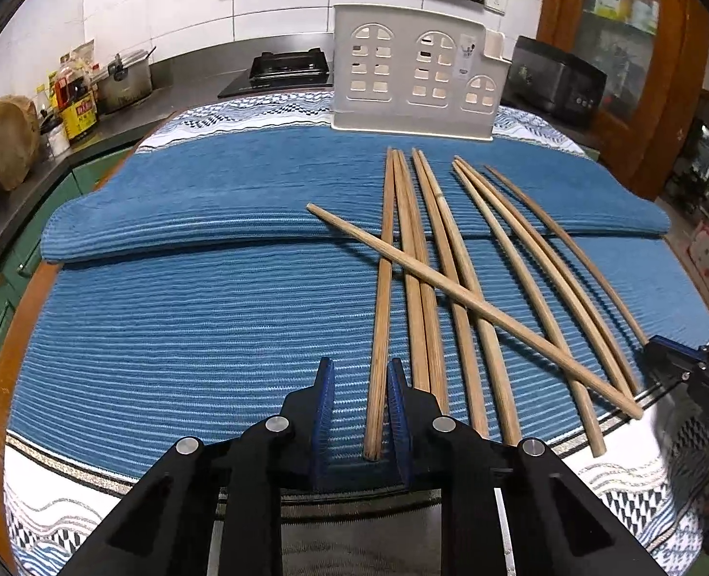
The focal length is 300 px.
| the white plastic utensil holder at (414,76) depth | 23.7 centimeters |
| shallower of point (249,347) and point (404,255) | point (249,347) |
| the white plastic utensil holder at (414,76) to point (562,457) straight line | 32.3 centimeters |
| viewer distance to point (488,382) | 12.6 centimeters |
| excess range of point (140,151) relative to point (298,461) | 21.4 centimeters |
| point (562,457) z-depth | 9.8 centimeters |
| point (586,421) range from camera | 10.6 centimeters |
